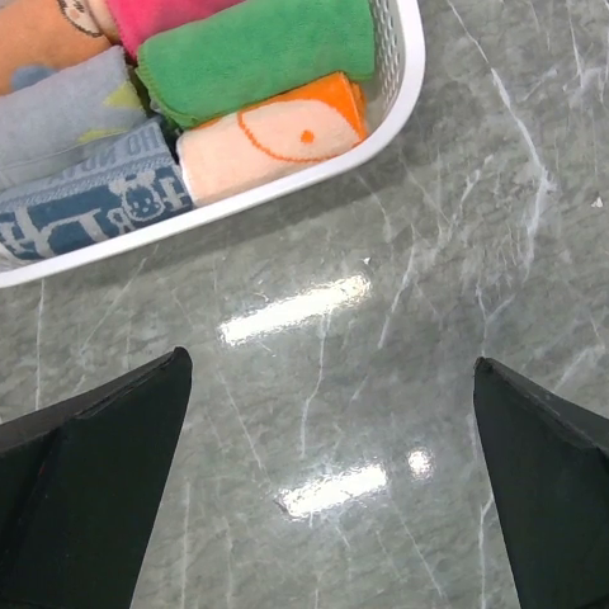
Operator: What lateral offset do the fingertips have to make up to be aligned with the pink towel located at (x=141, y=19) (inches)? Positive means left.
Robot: +5.3
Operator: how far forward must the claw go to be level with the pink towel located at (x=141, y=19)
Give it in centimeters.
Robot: 27.0
